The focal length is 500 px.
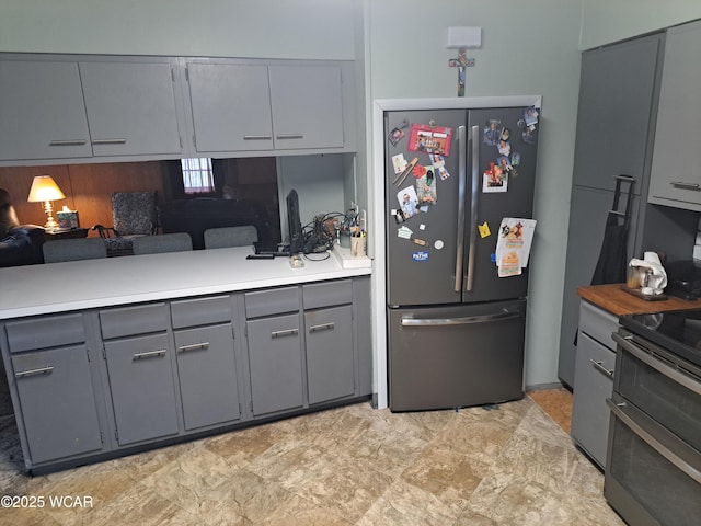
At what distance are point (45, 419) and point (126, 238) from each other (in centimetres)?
124

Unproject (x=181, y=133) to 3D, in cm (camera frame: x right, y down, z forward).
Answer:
(-95, -73, 282)

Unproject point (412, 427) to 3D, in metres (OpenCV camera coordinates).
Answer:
(0.36, 0.95, 2.92)

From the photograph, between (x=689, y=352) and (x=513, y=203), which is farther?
(x=513, y=203)

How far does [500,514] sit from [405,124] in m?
1.91

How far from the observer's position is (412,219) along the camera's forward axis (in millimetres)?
2713

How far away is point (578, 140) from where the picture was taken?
2.89 m

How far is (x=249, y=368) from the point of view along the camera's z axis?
2812mm

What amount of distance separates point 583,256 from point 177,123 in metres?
2.44

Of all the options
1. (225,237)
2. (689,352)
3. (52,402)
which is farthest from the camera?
(225,237)

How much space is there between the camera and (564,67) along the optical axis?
9.15 ft

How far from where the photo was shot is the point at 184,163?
10.6 feet

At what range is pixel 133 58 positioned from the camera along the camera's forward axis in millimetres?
2682

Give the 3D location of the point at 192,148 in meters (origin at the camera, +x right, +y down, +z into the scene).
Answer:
(-0.90, -0.65, 2.86)

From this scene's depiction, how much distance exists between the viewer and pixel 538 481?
2455 millimetres

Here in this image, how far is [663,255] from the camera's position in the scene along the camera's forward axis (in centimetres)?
241

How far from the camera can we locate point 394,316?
2883 mm

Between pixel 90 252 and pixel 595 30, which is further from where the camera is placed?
pixel 90 252

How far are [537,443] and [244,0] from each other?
2.89 meters

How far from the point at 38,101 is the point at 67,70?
0.22 metres

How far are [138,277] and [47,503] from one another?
3.82ft

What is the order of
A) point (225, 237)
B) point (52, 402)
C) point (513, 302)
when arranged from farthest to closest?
point (225, 237)
point (513, 302)
point (52, 402)

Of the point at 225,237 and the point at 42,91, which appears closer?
the point at 42,91
